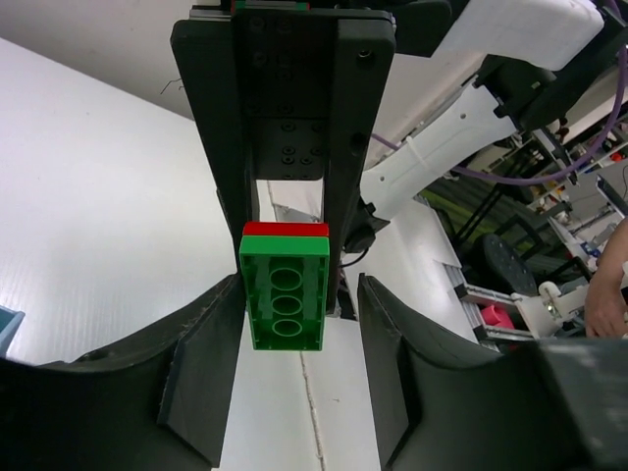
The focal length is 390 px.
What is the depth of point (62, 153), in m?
0.455
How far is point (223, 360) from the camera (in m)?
0.115
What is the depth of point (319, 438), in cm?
45.7
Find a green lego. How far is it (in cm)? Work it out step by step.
Position in the image: (285, 267)
Edges: (246, 292), (326, 292)
Size in the image = 326 - 246 = 80 px
Real size ≈ 3.1 cm
Distance from the camera = focal length · real size / size in the image = 390 · 3.1 / 80 = 15.1 cm
